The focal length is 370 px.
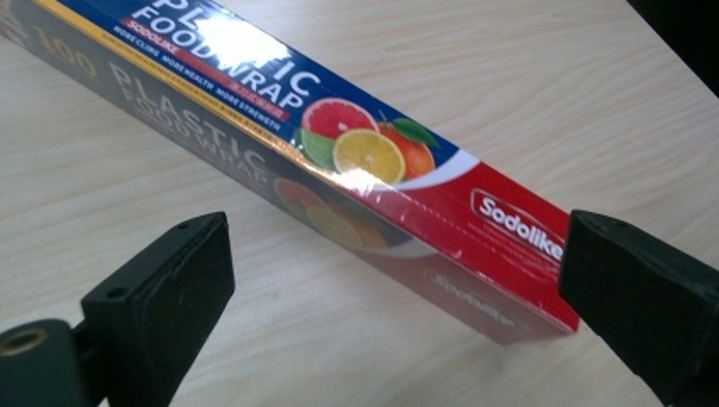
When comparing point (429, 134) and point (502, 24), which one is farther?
point (502, 24)

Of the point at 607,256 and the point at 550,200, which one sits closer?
the point at 607,256

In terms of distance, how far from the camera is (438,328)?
185 millimetres

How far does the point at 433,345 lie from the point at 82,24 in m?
0.213

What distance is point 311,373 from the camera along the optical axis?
16.3cm

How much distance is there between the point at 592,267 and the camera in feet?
0.272

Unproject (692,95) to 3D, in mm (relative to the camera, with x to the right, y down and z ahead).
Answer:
(294, -95, 323)

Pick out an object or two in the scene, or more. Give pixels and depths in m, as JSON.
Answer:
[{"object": "box", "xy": [373, 182], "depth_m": 0.152}]

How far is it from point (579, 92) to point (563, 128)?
46 millimetres

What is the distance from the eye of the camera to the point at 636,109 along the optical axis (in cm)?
29.7

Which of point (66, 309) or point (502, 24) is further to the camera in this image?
point (502, 24)

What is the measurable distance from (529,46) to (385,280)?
9.38 inches

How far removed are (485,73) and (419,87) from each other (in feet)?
0.195

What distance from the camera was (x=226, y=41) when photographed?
0.165 meters

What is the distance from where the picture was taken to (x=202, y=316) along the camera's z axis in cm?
8.0

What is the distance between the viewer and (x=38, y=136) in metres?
0.183

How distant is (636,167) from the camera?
26.8cm

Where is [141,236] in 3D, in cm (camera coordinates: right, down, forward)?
(-10.3, 1.5, 17.3)
